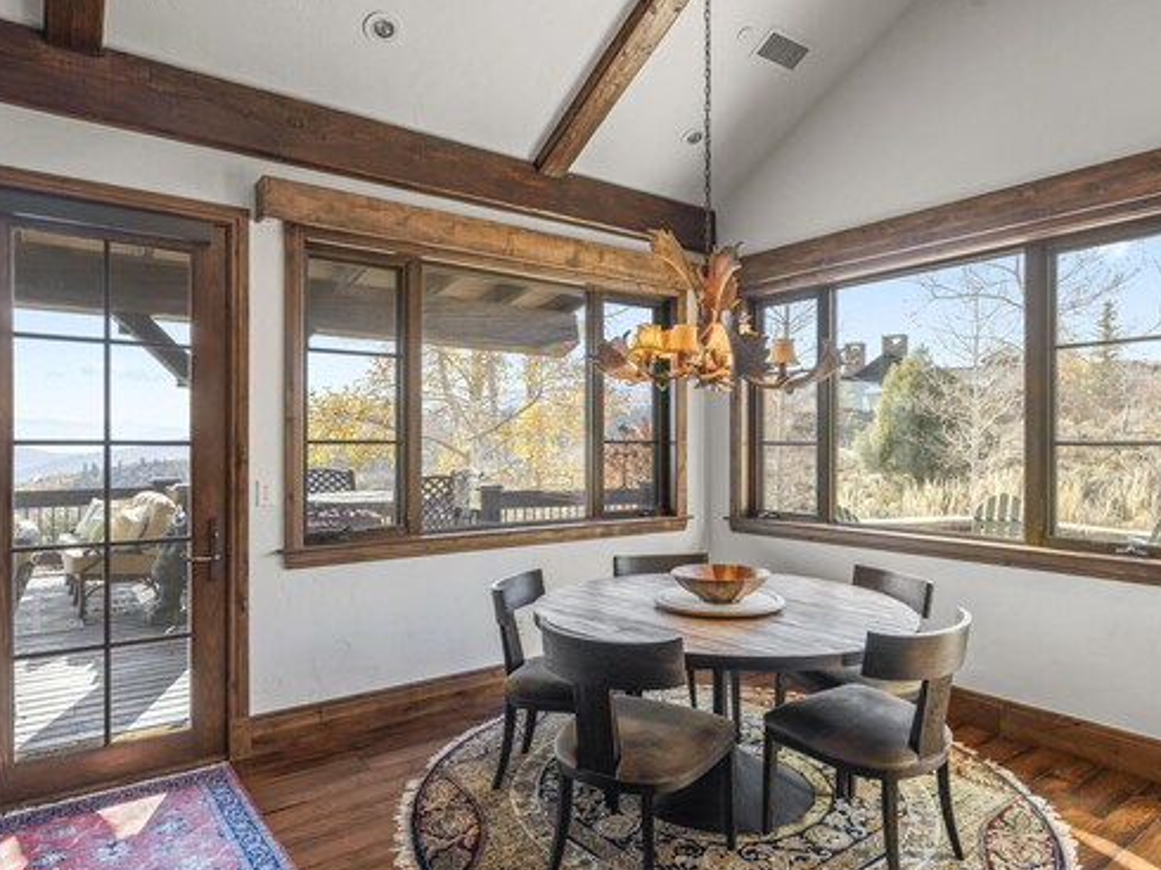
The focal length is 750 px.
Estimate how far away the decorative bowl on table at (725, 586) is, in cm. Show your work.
Endpoints: (671, 575), (767, 577)
Physical size ≈ 36.2 cm
Apparent size = √((767 − 671)² + (577 − 575)²) = 96 px
Depth = focal length × physical size / apparent size = 750 × 36.2 / 96 = 282.8 cm
